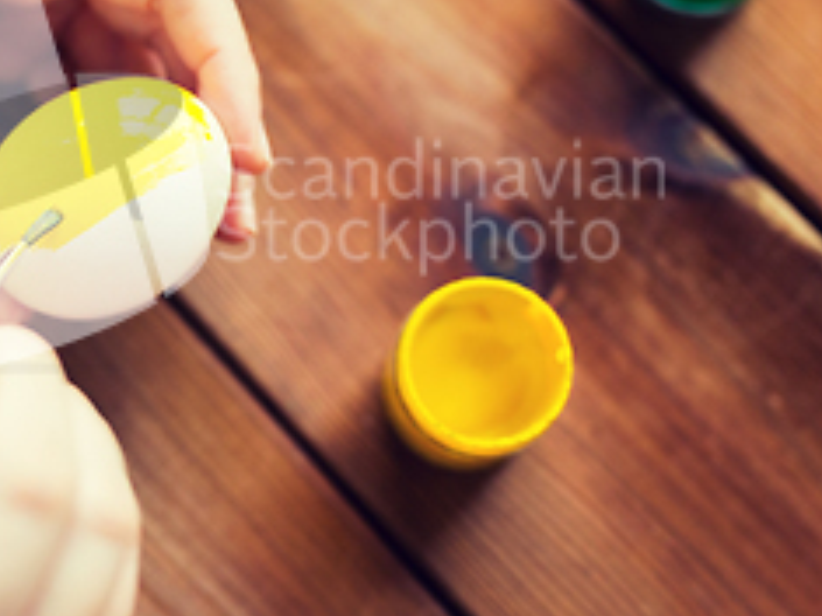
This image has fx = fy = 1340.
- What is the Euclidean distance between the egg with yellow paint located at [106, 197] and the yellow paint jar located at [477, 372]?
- 9.2 centimeters or so.
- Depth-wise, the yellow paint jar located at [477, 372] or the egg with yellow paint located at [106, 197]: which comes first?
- The egg with yellow paint is in front.
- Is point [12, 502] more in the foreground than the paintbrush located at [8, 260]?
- Yep.
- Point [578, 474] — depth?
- 28.1 centimeters or so.
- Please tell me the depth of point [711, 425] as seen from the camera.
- It's roughly 28.3 centimeters from the lens.
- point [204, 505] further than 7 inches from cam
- Yep.
